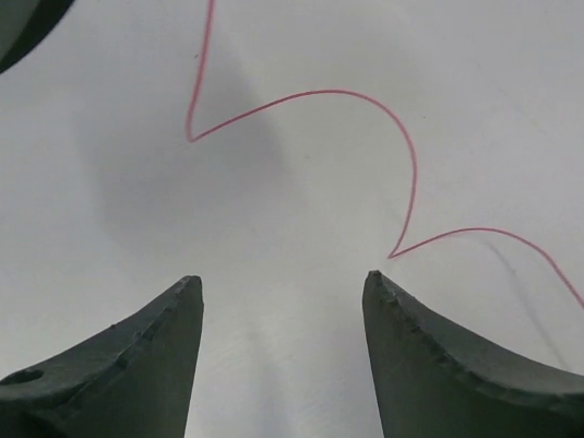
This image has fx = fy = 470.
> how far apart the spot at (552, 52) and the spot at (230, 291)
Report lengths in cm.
approx. 27.3cm
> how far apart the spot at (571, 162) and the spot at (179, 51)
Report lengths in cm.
approx. 28.8cm
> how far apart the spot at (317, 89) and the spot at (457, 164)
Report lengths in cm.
approx. 11.2cm
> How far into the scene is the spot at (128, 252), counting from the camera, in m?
approx. 0.287m
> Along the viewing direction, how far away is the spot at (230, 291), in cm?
approx. 26.7cm
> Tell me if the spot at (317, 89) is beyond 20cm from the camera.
yes
